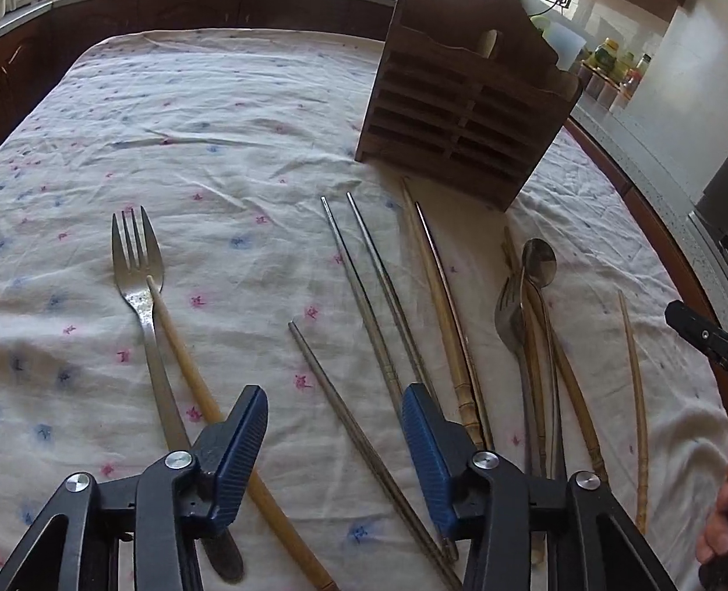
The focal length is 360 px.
[request] Which is the more distant of the spot at (233,42) and the table at (245,112)?
A: the spot at (233,42) B: the table at (245,112)
[reply] A: the spot at (233,42)
[request] From the camera's point of view, is the spot at (423,261) or the spot at (32,372) farther away?
A: the spot at (32,372) B: the spot at (423,261)
[reply] B: the spot at (423,261)
[request] How far does the camera sit from the spot at (491,269)?
A: 0.495 meters B: 2.076 meters C: 1.014 meters D: 0.242 meters
[reply] D: 0.242 meters
